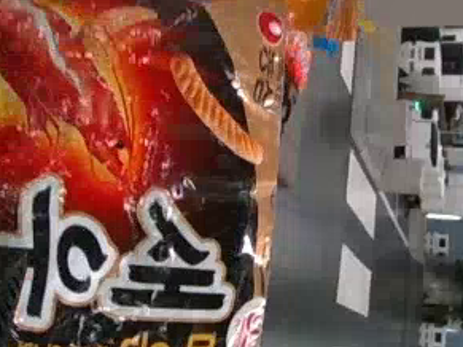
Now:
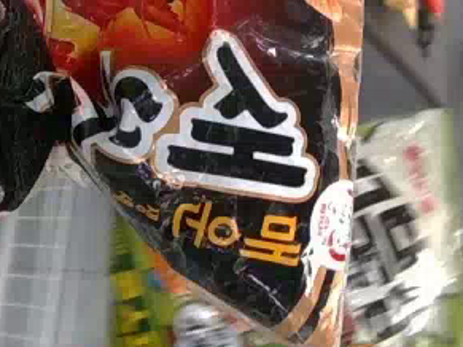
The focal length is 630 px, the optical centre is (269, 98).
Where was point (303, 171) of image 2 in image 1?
moved
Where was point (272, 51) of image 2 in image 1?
moved
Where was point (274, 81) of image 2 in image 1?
moved
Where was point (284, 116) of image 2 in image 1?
moved
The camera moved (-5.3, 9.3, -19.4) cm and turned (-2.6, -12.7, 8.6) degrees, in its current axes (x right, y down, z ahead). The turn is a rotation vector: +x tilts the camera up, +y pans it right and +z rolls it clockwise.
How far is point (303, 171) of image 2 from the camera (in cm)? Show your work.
Match in image 1: it moved, so can't triangulate
Estimated depth ≈ 17.0 cm
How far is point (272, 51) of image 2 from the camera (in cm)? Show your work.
Match in image 1: it moved, so can't triangulate
Estimated depth ≈ 17.1 cm
